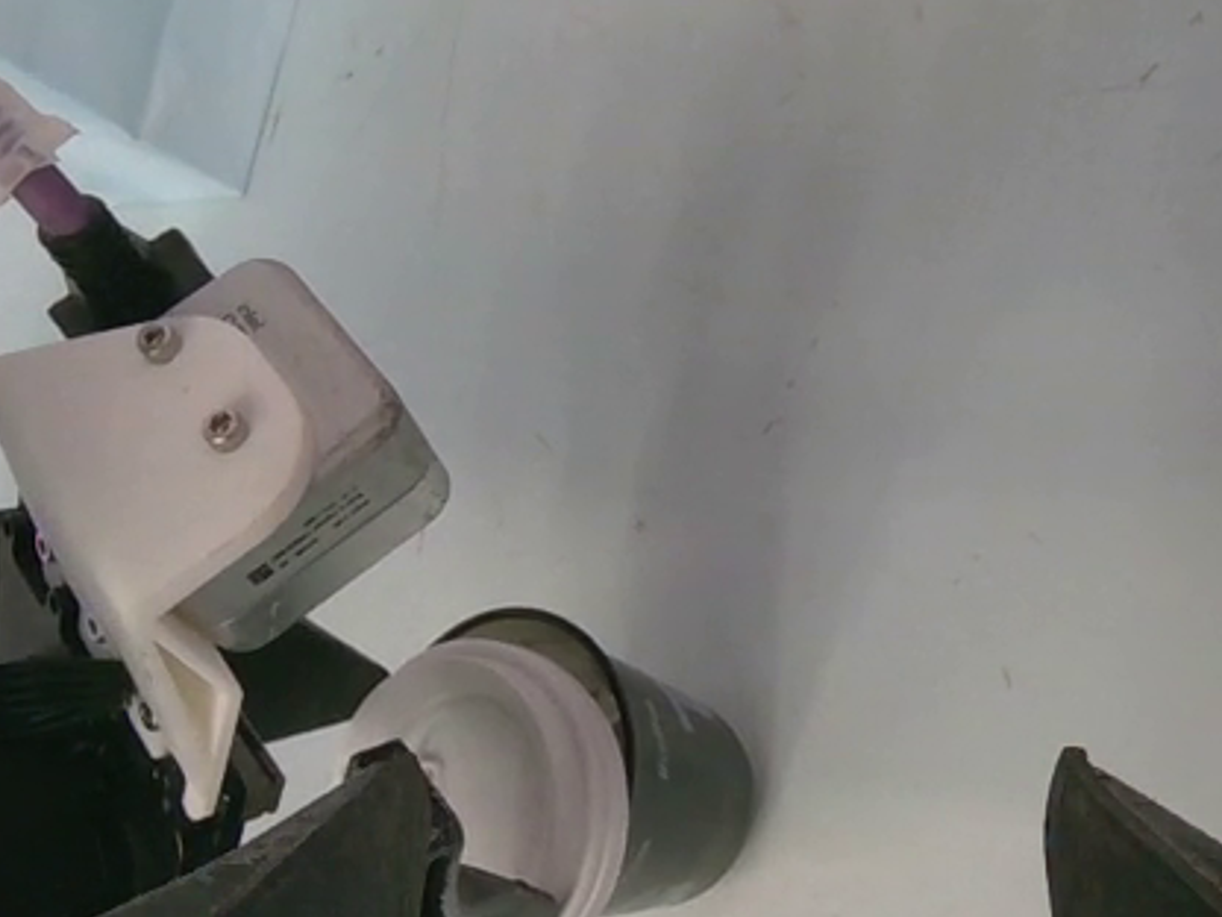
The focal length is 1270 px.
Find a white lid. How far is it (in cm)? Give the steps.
Location: (503, 730)
Edge pixels: (420, 657), (604, 904)
Size in the image = √((604 − 420)² + (904 − 657)²) = 308 px
Physical size ≈ 8.2 cm
Depth = focal length × physical size / size in the image = 1270 × 8.2 / 308 = 33.8 cm
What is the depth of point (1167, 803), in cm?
33.6
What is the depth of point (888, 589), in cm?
38.9
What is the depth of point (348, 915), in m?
0.12
